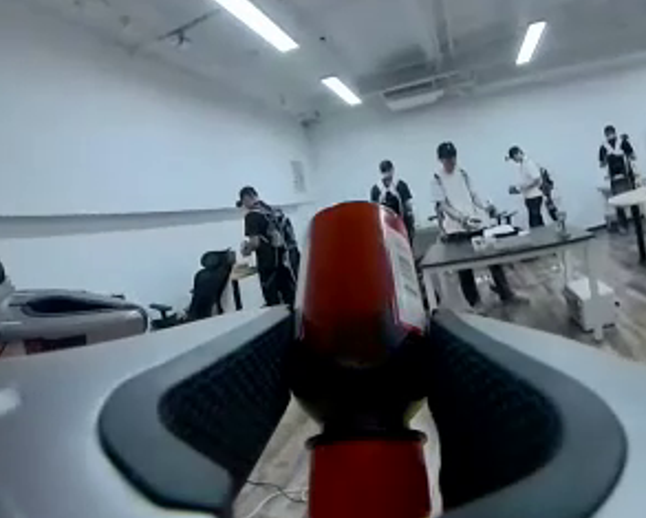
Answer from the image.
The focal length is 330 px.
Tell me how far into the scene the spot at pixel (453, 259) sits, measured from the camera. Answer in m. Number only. 2.33
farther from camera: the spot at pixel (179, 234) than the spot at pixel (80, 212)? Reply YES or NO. YES
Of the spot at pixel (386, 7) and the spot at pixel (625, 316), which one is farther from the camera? spot at pixel (386, 7)
